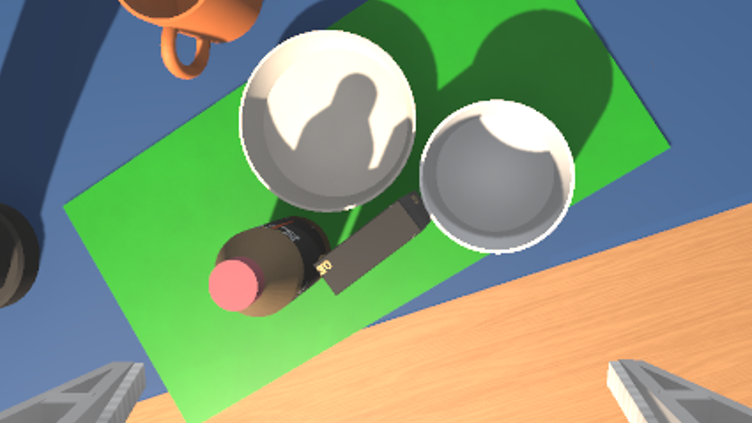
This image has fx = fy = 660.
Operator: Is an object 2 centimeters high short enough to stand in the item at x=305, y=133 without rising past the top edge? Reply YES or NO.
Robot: YES.
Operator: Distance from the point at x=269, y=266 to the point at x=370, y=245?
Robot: Around 6 centimeters.
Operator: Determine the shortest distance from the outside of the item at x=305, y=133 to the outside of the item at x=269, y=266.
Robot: Around 1 centimeter.
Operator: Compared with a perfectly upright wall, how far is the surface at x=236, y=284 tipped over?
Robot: Around 90°.
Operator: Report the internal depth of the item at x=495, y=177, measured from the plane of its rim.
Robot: Around 7 centimeters.
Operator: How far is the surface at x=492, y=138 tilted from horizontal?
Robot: Around 0°.
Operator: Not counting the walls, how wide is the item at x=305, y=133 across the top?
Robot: Around 13 centimeters.
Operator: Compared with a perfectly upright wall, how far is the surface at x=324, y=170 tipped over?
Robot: Around 90°.
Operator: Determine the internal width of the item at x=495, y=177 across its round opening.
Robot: Around 9 centimeters.
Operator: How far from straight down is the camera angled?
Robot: Around 11°.
